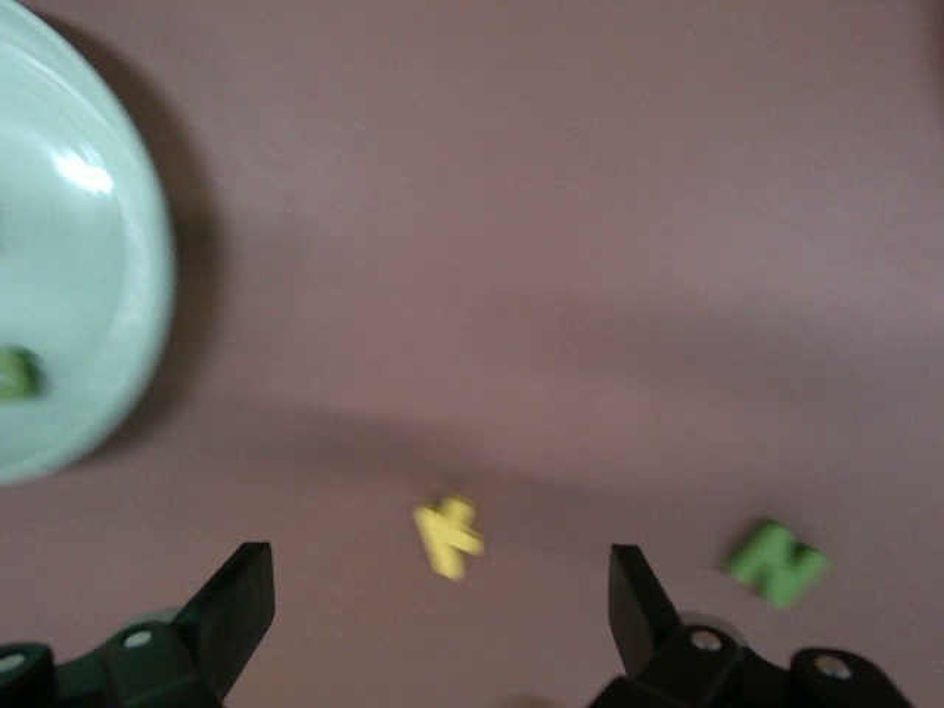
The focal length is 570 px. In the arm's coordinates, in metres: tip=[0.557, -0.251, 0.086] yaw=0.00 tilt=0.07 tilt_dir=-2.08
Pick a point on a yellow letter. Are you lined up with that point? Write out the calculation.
Yellow letter: at (449, 533)
Where the gripper would land: (461, 467)
Gap right in the picture ≈ -0.006 m
Gap up in the picture ≈ -0.027 m
Picture right, in the arm's axes = (cos(yaw), sin(yaw)) = (cos(0.00), sin(0.00)) = (1.000, 0.000)
Picture up, in the arm's axes = (-sin(yaw), cos(yaw)) = (0.000, 1.000)
Move = gap right * picture right + gap up * picture up = -0.006 * (1.000, 0.000) + (-0.027) * (0.000, 1.000) = (-0.006, -0.027) m
Target = tip + move = (0.557, -0.251) + (-0.006, -0.027) = (0.551, -0.278) m
Distance to move = sqrt((-0.006)^2 + (-0.027)^2) = 0.028 m
Lined up (within 0.02 m)? 0.028 >= 0.02, so no
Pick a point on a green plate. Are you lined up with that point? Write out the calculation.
Green plate: at (73, 221)
Where the gripper would land: (461, 467)
Gap right in the picture ≈ -0.159 m
Gap up in the picture ≈ 0.111 m
Picture right, in the arm's axes = (cos(yaw), sin(yaw)) = (cos(0.00), sin(0.00)) = (1.000, 0.000)
Picture up, in the arm's axes = (-sin(yaw), cos(yaw)) = (0.000, 1.000)
Move = gap right * picture right + gap up * picture up = -0.159 * (1.000, 0.000) + 0.111 * (0.000, 1.000) = (-0.159, 0.111) m
Target = tip + move = (0.557, -0.251) + (-0.159, 0.111) = (0.398, -0.140) m
Distance to move = sqrt((-0.159)^2 + 0.111^2) = 0.194 m
Lined up (within 0.02 m)? 0.194 >= 0.02, so no
